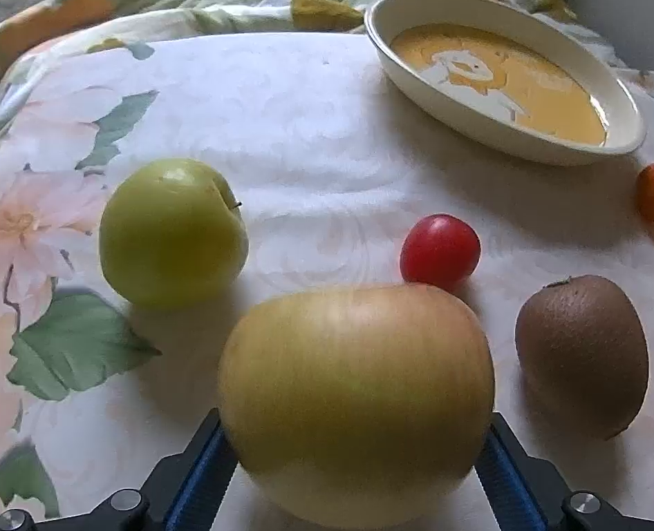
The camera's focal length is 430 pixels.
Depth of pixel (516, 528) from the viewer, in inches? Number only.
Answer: 2.8
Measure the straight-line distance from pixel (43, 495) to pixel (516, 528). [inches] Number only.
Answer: 6.1
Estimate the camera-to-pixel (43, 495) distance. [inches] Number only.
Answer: 4.5
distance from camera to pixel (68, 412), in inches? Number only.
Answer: 5.2
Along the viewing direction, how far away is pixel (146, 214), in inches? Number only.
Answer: 4.9
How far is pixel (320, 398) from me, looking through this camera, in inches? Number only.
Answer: 3.0
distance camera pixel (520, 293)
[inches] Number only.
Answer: 6.9
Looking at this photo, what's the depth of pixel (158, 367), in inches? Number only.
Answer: 5.8
